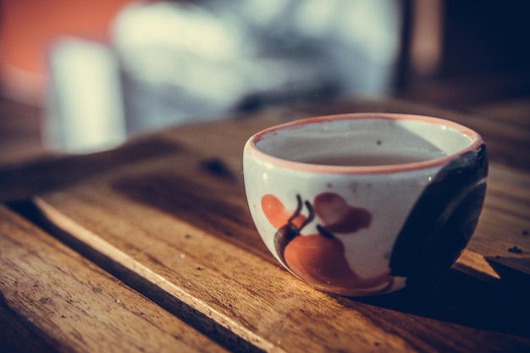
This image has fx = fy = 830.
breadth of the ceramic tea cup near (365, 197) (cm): 8.2
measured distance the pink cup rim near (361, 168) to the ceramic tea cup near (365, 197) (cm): 1.0
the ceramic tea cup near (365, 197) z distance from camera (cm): 27.7
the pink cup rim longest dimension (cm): 8.3
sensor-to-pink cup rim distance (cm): 27.7
